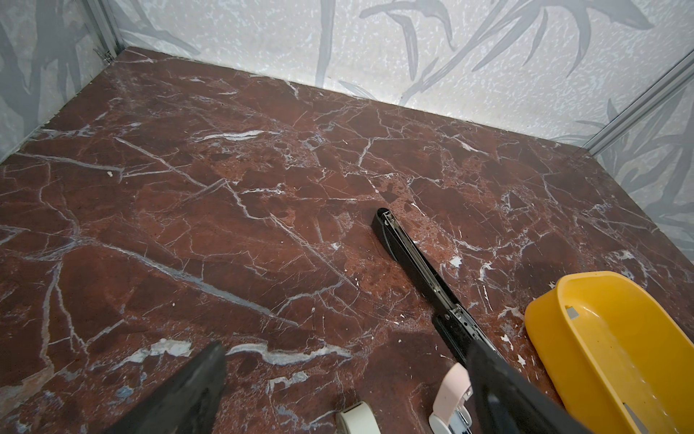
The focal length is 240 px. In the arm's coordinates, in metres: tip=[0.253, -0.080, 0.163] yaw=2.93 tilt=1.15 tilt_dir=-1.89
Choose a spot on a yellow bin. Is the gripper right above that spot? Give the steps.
Yellow bin: pixel (615, 351)
Where the gripper would land: (300, 394)
Offset right in the image ≈ 0.406 m
Offset up in the image ≈ 0.048 m
Image right, in the arm's axes = (cos(yaw), sin(yaw)) = (cos(2.93), sin(2.93)) = (-0.978, 0.210)
Image up, in the arm's axes = (-sin(yaw), cos(yaw)) = (-0.210, -0.978)
Move = offset right × image right + offset up × image up = 0.406 × (-0.978, 0.210) + 0.048 × (-0.210, -0.978) = (-0.407, 0.038) m
Goal = tip + move = (0.253, -0.080) + (-0.407, 0.038) = (-0.154, -0.042) m
Distance to move = √((-0.407)² + 0.038²) = 0.409 m
Lined up (within 0.02 m)? 0.409 ≥ 0.02, so no
